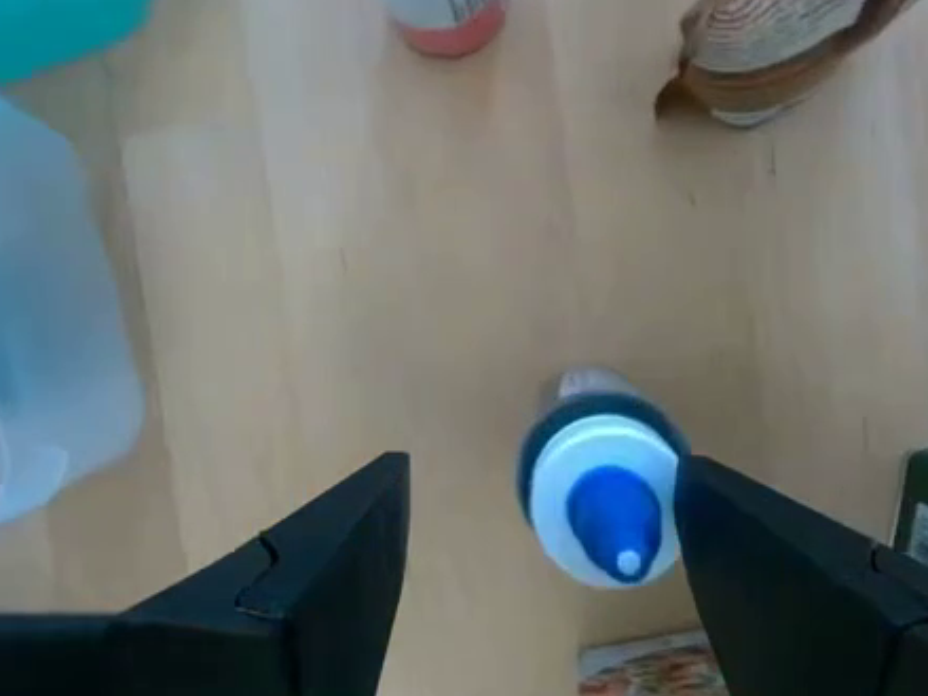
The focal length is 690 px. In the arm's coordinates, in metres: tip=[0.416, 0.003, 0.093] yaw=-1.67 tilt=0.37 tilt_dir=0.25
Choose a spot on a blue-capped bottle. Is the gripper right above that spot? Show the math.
Blue-capped bottle: at (605, 445)
Going straight down, the gripper lands at: (541, 480)
Offset right in the picture ≈ 0.010 m
Offset up in the picture ≈ 0.006 m
Picture right, in the arm's axes = (cos(yaw), sin(yaw)) = (cos(-1.67), sin(-1.67)) = (-0.099, -0.995)
Picture up, in the arm's axes = (-sin(yaw), cos(yaw)) = (0.995, -0.099)
Move = offset right · picture right + offset up · picture up = 0.010 · (-0.099, -0.995) + 0.006 · (0.995, -0.099) = (0.005, -0.011) m
Goal = tip + move = (0.416, 0.003) + (0.005, -0.011) = (0.421, -0.008) m
Distance to move = √(0.005² + (-0.011)²) = 0.012 m
Lined up (within 0.02 m)? 0.012 < 0.02, so yes
